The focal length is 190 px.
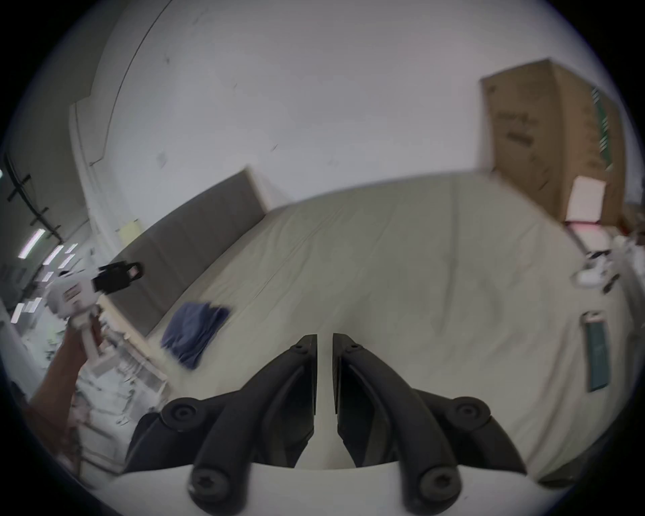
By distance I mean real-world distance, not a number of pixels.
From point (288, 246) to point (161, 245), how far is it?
618 mm

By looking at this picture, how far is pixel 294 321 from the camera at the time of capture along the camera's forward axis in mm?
409

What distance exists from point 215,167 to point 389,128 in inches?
51.63

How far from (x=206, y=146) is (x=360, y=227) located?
142.1 centimetres

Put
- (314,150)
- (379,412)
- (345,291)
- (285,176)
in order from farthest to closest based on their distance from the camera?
(285,176) → (314,150) → (345,291) → (379,412)

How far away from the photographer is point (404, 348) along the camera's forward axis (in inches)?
10.75

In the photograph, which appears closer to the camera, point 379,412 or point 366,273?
point 379,412

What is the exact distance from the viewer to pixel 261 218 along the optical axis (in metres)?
1.285

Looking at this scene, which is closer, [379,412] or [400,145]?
[379,412]

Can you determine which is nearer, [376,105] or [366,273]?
[366,273]

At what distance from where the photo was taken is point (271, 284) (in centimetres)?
56.2

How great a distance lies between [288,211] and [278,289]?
0.722 metres

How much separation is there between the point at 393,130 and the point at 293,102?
1.911 ft

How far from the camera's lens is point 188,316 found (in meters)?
0.475

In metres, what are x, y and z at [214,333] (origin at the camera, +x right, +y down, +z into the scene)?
(-0.309, 0.215, 0.462)

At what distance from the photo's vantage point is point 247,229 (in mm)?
1166

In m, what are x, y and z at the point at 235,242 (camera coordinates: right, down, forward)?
(-0.512, -0.092, 1.047)

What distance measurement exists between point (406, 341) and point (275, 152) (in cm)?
123.8

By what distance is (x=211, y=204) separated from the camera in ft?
3.066

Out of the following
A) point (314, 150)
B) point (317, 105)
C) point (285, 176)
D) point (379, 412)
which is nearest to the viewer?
point (379, 412)

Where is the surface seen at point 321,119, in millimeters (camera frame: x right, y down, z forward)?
(-4, -773, 881)

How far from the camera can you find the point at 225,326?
472 mm

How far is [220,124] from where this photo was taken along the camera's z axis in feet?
3.380
